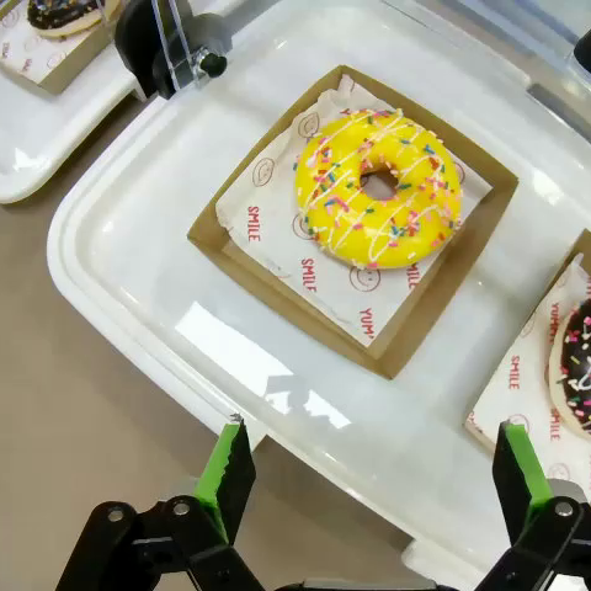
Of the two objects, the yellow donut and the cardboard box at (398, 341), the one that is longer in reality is the cardboard box.
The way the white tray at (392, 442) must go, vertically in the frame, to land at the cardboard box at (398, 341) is up.
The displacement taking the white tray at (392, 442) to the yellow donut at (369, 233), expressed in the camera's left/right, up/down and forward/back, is 1.4cm to the left, 11.3cm up and 1.7cm back.
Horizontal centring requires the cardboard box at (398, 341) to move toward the left.
